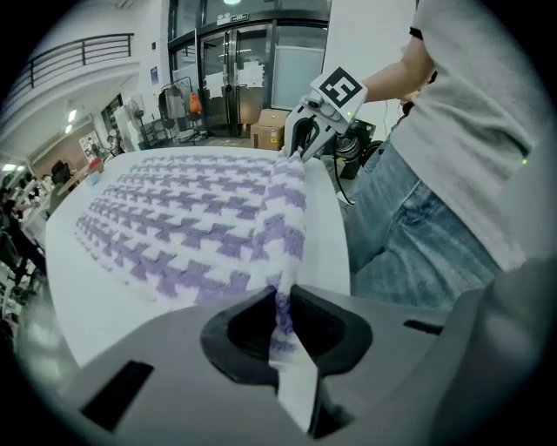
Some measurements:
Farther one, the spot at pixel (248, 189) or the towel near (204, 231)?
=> The spot at pixel (248, 189).
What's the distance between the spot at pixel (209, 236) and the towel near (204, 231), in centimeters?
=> About 1.0 centimeters, straight-line.
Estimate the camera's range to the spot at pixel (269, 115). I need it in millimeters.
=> It's about 3406 millimeters away.
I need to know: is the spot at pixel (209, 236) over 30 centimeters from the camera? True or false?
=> False
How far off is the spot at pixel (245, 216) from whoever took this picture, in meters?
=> It's about 0.156 meters away.
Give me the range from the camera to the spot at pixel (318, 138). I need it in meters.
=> Close to 0.210 meters.
